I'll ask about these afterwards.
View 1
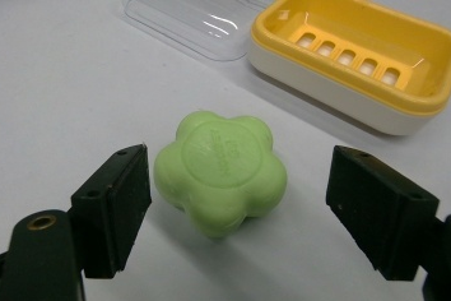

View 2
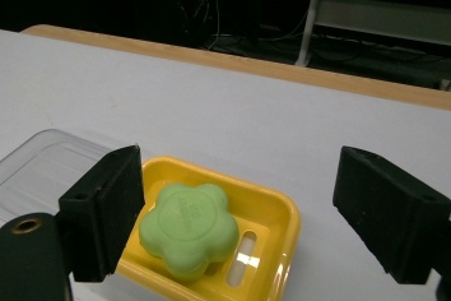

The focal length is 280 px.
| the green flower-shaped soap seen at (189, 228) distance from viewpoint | 17.0 cm. |
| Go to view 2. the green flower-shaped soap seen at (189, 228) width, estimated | 6.0 cm. |
